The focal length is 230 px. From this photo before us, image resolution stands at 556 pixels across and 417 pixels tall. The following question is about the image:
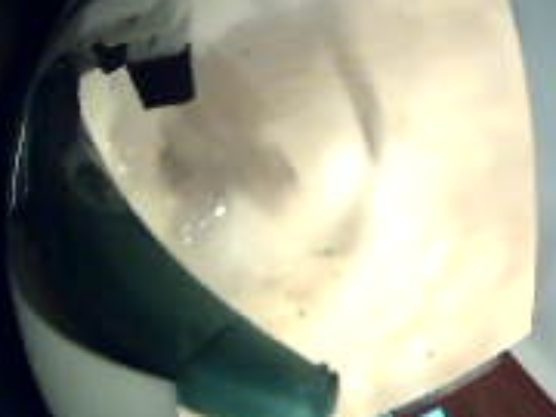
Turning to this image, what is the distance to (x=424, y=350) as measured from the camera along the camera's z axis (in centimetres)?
19.8

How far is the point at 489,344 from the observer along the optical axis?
18.6 centimetres

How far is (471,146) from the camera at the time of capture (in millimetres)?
133

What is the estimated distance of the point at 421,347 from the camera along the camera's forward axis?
0.646 feet

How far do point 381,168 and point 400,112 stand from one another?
0.139 ft

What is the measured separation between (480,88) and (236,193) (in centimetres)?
20.0

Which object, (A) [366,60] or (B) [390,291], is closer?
(A) [366,60]

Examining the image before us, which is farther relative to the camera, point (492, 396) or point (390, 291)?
point (492, 396)

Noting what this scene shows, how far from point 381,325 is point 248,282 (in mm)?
127

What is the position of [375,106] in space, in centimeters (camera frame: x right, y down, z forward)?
(5.9, -7.1, 14.4)

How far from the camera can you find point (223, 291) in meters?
0.207

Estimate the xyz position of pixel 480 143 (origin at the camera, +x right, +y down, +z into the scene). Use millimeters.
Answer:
(149, -58, 130)

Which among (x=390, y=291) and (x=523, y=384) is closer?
(x=390, y=291)

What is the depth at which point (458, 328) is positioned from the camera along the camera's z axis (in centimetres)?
18.4

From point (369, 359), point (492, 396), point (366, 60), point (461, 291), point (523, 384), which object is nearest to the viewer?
point (366, 60)

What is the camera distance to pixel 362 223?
169mm

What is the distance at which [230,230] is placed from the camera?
0.621 ft

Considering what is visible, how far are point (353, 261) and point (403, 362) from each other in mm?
153

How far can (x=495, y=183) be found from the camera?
135mm

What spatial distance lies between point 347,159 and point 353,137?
0.051 ft

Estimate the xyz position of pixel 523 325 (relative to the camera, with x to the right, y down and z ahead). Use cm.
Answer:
(31.3, 17.8, 16.9)

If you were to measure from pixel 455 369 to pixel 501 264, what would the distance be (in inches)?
6.92

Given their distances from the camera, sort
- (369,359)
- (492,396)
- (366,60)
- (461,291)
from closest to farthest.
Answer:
(366,60)
(461,291)
(369,359)
(492,396)
